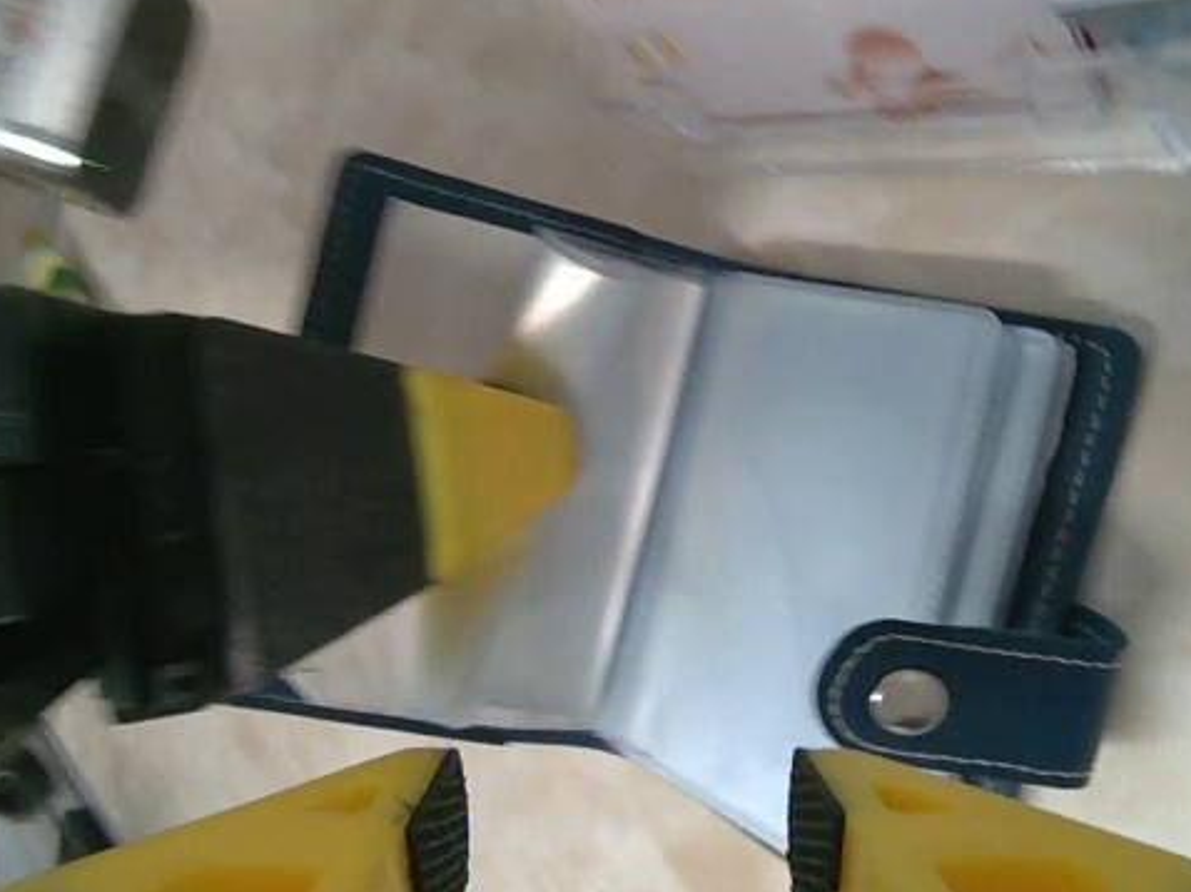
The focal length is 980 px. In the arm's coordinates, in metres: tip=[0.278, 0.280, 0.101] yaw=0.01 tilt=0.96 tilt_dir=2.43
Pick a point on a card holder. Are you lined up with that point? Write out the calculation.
Card holder: pixel (1025, 683)
Where the gripper would land if it went straight down: (952, 718)
Gap right in the image ~ 0.008 m
Gap up in the image ~ 0.004 m
Image right, in the arm's axes = (cos(yaw), sin(yaw)) = (cos(0.01), sin(0.01)) = (1.000, 0.010)
Image up, in the arm's axes = (-sin(yaw), cos(yaw)) = (-0.010, 1.000)
Move = gap right * image right + gap up * image up = 0.008 * (1.000, 0.010) + 0.004 * (-0.010, 1.000) = (0.008, 0.004) m
New position = tip + move = (0.278, 0.280) + (0.008, 0.004) = (0.286, 0.284) m
Distance to move = sqrt(0.008**2 + 0.004**2) = 0.009 m
Lined up (within 0.02 m)? 0.009 < 0.02, so yes
